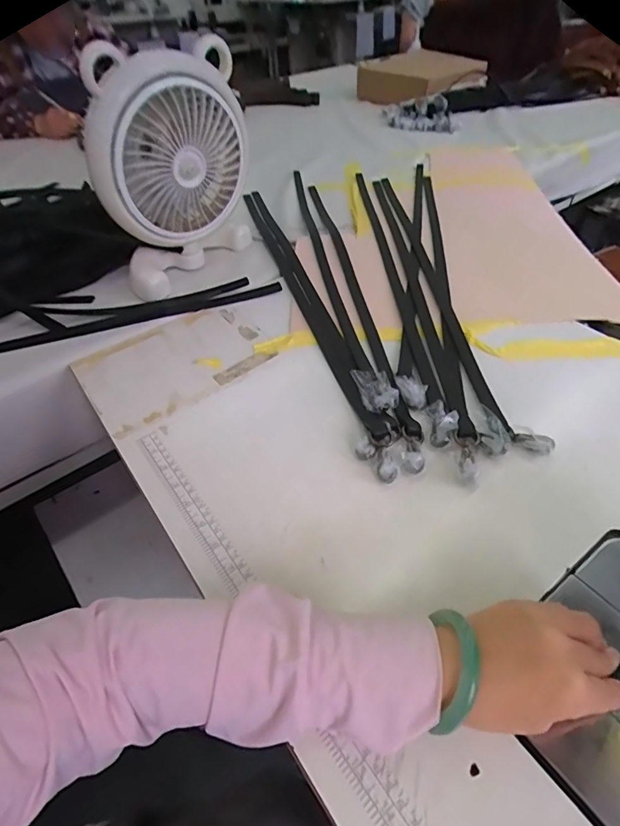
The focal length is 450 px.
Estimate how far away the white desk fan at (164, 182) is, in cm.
60.7
